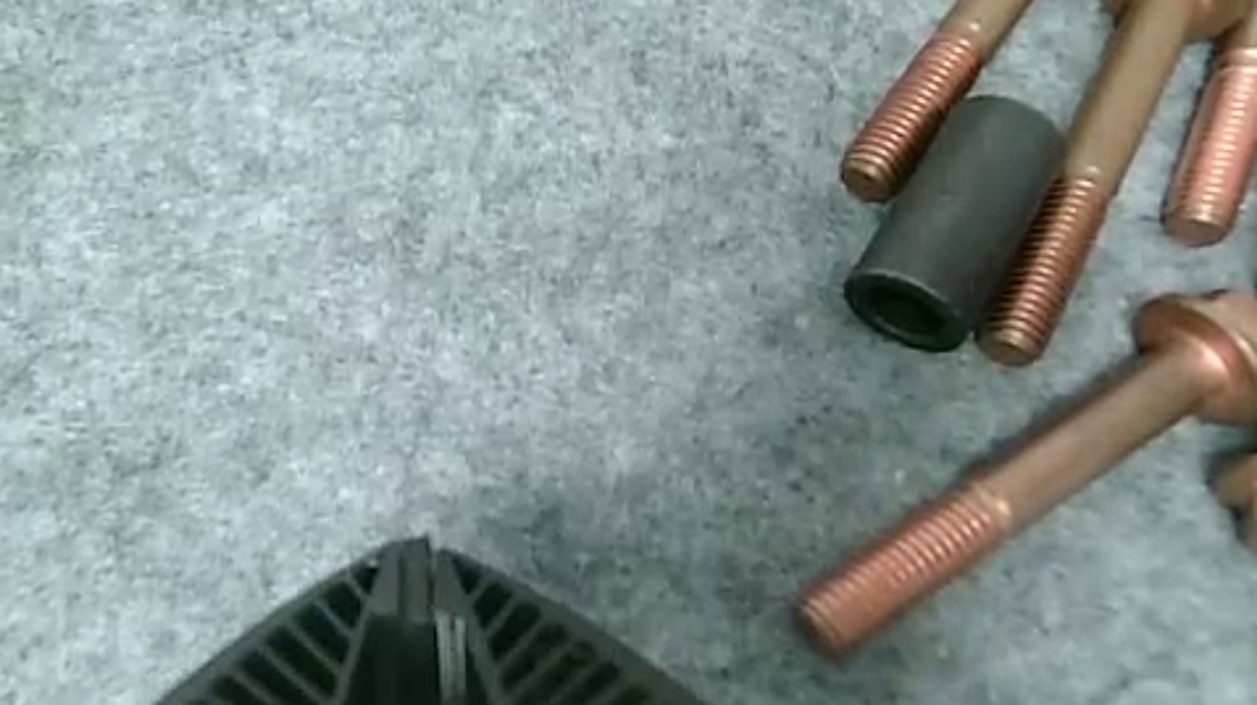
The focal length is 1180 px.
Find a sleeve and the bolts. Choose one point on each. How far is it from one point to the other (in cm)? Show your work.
Sleeve: at (955, 222), depth ≈ 16.1 cm
Bolts: at (1034, 482), depth ≈ 15.4 cm
Gap in the image plane ≈ 3.5 cm
Depth gap = 16.1 - 15.4 = 0.7 cm
Distance = √(gap in the image plane² + depth gap²) = √(3.5² + 0.7²) = 3.6 cm
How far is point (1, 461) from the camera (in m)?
0.166
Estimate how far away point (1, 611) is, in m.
0.159
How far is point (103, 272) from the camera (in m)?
0.177
